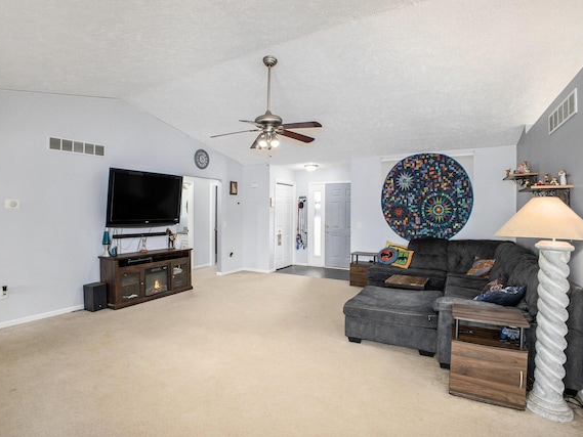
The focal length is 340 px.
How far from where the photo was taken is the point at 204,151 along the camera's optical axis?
6.41 meters

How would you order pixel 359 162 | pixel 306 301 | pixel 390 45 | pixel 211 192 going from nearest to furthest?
pixel 390 45 < pixel 306 301 < pixel 359 162 < pixel 211 192

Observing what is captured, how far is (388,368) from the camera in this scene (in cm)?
290

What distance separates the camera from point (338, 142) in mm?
5786

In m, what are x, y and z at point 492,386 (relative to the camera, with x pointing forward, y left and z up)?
(2.39, -1.38, -1.15)

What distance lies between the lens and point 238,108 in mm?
4819

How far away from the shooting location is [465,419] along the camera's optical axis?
7.25 feet

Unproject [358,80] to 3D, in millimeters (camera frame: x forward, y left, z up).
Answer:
(3959, -766, 1600)

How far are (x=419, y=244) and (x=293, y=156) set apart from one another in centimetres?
281

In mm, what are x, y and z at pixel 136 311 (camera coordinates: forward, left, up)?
(4449, 2060, -1239)

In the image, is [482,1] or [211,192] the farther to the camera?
[211,192]

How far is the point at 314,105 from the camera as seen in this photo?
461 cm

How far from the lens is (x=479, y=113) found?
14.6 feet

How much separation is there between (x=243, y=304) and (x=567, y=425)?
3.54 meters

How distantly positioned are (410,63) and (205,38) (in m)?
2.06

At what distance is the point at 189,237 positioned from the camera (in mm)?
7528

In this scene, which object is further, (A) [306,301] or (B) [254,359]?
(A) [306,301]

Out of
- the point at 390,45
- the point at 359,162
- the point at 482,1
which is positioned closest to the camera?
the point at 482,1

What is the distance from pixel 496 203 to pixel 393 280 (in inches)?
93.4

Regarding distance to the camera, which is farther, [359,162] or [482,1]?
[359,162]

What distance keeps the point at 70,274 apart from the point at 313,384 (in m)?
3.63

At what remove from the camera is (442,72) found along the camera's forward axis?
3625mm

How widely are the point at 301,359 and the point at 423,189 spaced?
13.3ft
